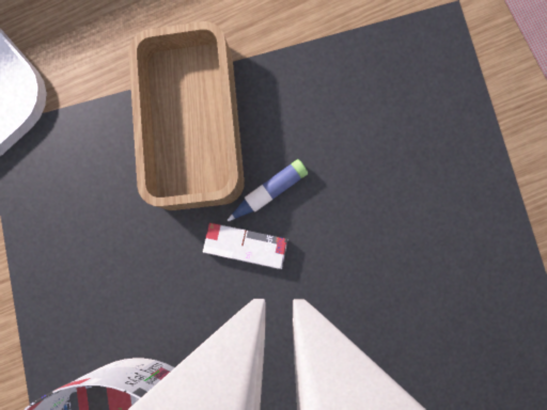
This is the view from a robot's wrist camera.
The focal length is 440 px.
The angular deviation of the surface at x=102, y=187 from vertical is 90 deg.
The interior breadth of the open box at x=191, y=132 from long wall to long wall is 0.08 metres.
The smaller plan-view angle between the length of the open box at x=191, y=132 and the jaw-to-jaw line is 84 deg.
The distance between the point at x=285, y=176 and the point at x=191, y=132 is 0.10 metres.
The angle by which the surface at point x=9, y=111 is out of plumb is 90 deg.
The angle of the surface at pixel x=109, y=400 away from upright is 90 deg.
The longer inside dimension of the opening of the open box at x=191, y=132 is 0.15 metres.
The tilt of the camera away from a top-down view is 8 deg.
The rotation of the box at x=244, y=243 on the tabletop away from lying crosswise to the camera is 12 deg.
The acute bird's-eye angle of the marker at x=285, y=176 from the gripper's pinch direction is 36 deg.
